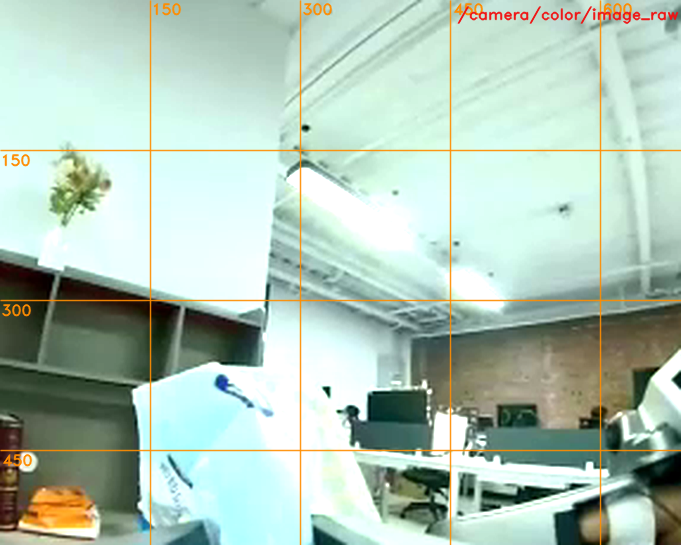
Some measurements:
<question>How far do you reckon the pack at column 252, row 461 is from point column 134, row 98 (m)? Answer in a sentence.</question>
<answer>In the real scene, the pack at column 252, row 461 and point column 134, row 98 are separated by 1.27 meters, point to point.</answer>
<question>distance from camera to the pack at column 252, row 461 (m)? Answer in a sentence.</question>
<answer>The distance between the lens and the pack at column 252, row 461 is 0.09 meters.</answer>
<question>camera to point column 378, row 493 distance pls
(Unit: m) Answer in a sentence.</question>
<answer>Judging by eye, point column 378, row 493 is 3.01 meters from the camera.</answer>
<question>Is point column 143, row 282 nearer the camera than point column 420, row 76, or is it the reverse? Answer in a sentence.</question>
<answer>Comparing point column 143, row 282 with point column 420, row 76, the nearer to the camera is point column 143, row 282.</answer>
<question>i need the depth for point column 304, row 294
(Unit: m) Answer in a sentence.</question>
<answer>In this image, the depth of point column 304, row 294 is roughly 4.52 meters.</answer>
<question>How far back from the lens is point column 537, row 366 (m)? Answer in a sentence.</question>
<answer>Seen from the camera, point column 537, row 366 lies at a depth of 4.92 meters.</answer>
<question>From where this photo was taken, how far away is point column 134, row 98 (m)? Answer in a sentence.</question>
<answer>Seen from the camera, point column 134, row 98 lies at a depth of 1.01 meters.</answer>
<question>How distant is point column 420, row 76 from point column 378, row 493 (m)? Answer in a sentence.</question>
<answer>Taking depth into account, point column 378, row 493 and point column 420, row 76 are 3.32 meters apart.</answer>
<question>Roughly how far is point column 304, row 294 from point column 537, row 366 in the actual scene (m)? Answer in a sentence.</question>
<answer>The distance from point column 304, row 294 to point column 537, row 366 is 3.45 meters.</answer>
